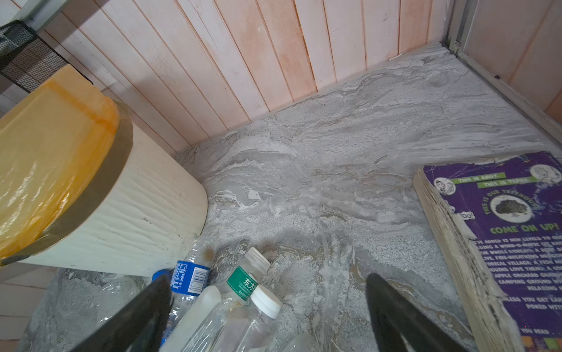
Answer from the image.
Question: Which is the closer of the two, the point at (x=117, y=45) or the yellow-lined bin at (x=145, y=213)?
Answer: yellow-lined bin at (x=145, y=213)

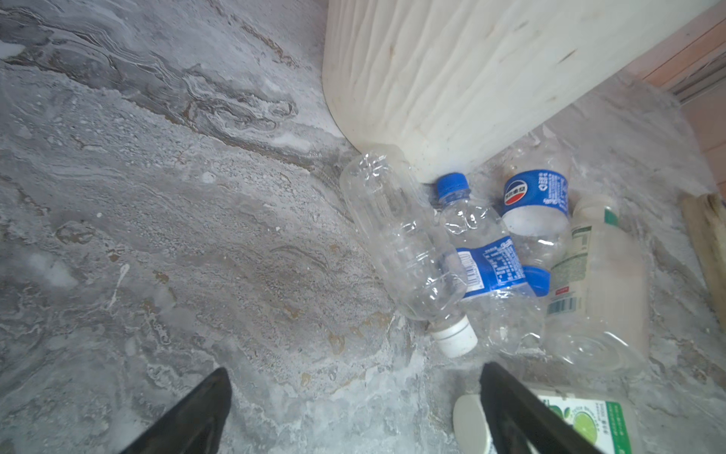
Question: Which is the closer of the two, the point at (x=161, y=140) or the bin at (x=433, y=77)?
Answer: bin at (x=433, y=77)

